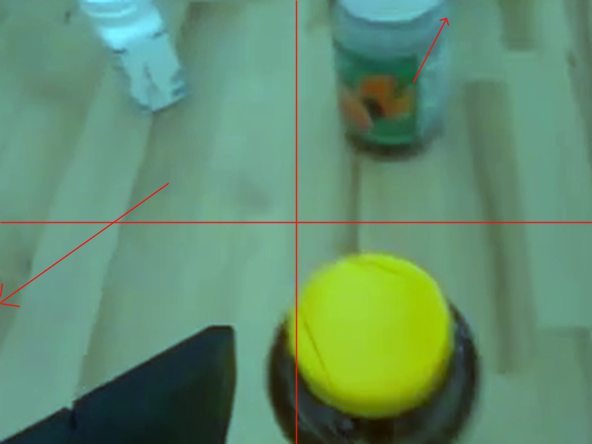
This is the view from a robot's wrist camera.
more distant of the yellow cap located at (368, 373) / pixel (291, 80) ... Pixel (291, 80).
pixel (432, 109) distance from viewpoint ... 36.2 cm.
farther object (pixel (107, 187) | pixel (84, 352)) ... Pixel (107, 187).
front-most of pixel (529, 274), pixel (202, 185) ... Pixel (529, 274).
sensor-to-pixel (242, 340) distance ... 33.5 cm.
